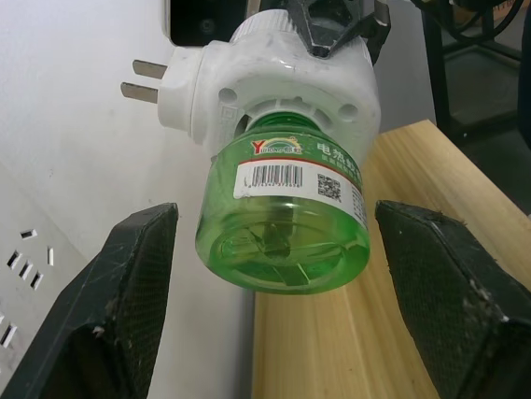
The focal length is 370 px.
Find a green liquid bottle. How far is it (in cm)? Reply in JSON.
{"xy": [283, 230], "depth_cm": 8.7}
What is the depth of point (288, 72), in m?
0.10
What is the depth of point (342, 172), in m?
0.09
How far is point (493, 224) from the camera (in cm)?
36.3
